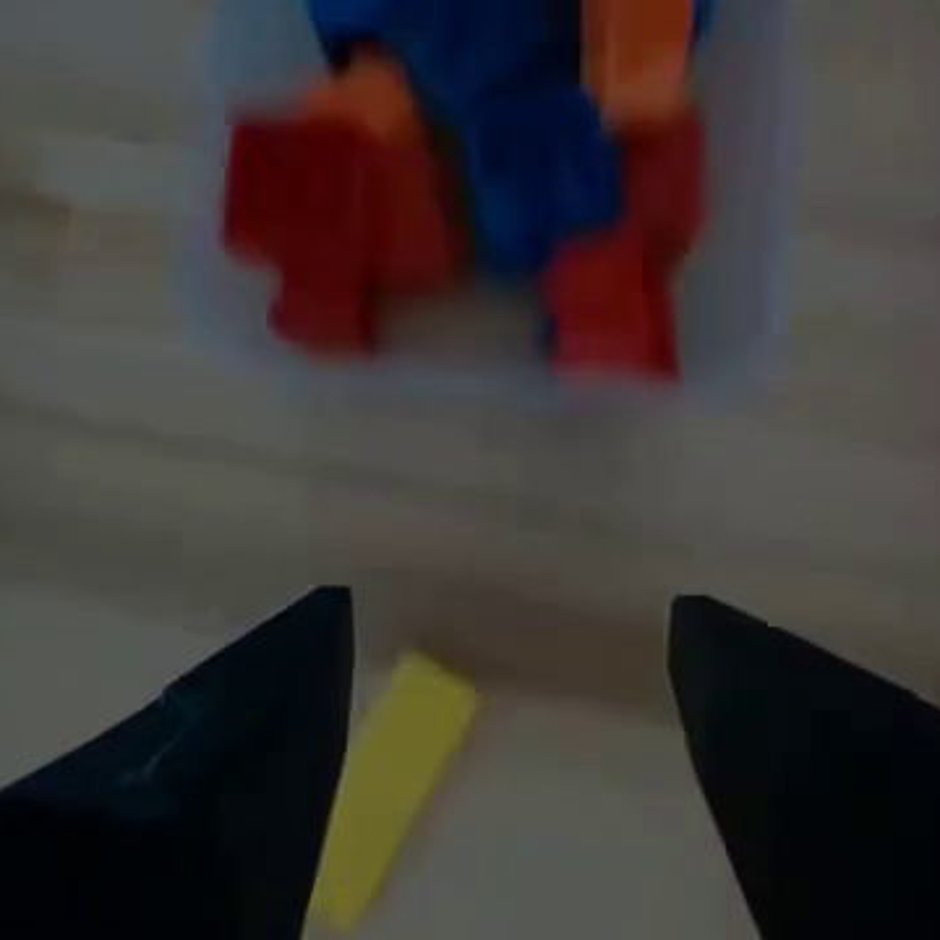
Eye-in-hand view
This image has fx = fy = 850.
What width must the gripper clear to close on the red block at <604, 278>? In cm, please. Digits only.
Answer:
2.7
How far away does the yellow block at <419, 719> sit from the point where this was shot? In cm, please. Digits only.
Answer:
22.8
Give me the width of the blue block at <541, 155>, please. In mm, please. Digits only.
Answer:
36
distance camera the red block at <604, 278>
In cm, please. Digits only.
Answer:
18.9
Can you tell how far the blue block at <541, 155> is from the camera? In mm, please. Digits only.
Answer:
202
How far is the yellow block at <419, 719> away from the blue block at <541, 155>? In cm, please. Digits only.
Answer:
14.7
